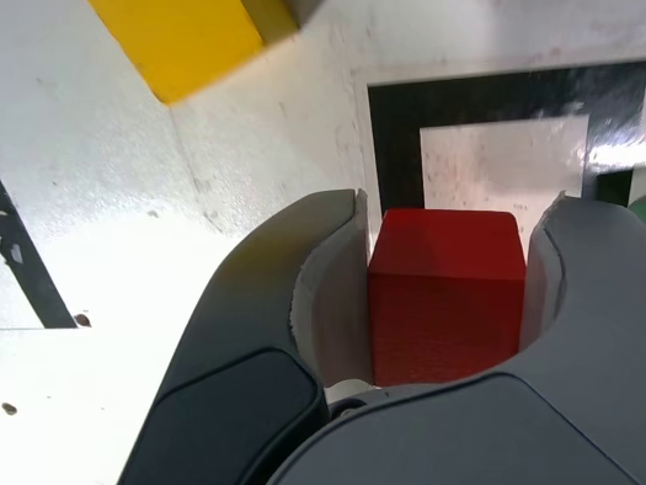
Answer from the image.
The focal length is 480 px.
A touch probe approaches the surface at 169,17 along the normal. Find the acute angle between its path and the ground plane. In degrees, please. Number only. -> 90
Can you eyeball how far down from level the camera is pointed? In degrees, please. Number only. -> 59
